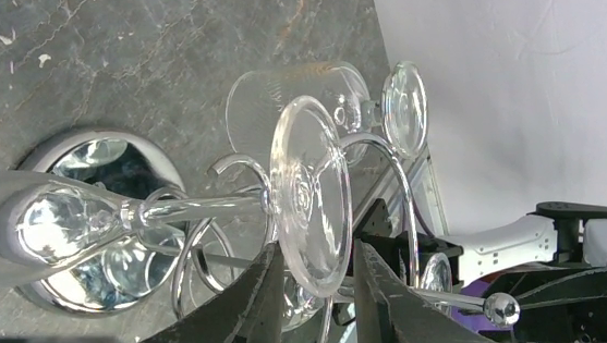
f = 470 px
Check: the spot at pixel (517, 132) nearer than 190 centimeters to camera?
Yes
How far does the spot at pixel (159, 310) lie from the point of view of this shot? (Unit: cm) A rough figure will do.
42
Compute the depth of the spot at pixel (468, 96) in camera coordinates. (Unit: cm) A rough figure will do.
79
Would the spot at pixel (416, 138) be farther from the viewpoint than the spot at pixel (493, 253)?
No
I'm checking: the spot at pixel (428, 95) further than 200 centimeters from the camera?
No
